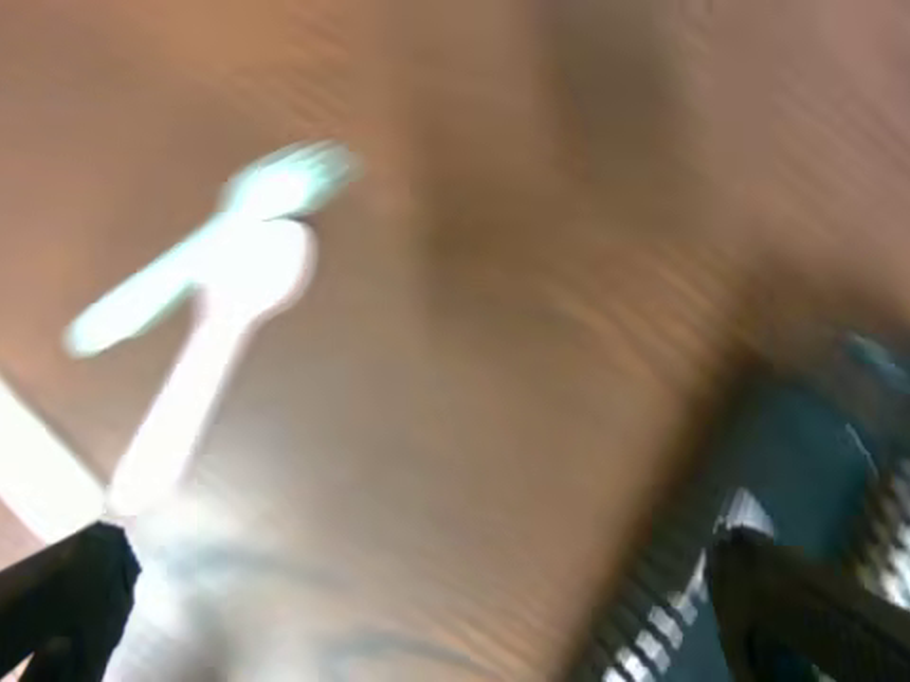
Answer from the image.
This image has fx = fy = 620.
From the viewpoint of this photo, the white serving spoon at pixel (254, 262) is 328 mm away.
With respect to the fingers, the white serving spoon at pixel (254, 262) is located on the left.
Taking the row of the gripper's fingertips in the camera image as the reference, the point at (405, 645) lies below it.
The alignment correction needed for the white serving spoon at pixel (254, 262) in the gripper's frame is 85 mm to the left and 34 mm down.
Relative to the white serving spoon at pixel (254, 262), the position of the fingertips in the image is lower.
